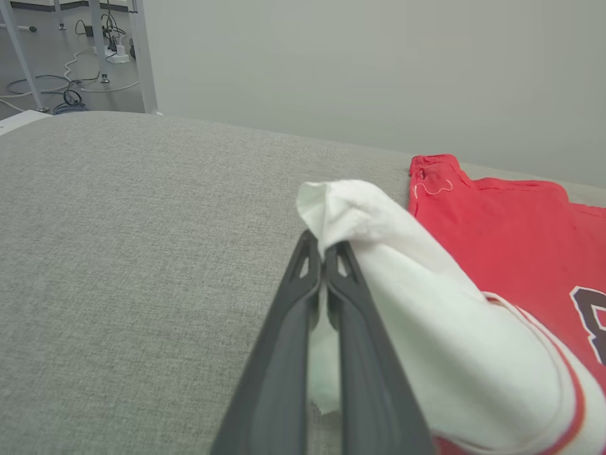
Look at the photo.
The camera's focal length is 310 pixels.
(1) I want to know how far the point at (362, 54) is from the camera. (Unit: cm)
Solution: About 51.5cm.
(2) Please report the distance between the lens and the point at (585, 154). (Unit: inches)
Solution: About 22.8in.
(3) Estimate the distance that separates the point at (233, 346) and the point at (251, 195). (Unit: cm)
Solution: About 13.1cm.
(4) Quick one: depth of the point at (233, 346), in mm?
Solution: About 166mm.
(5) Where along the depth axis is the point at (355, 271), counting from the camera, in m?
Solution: About 0.084m.
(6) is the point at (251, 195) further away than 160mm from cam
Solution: Yes.
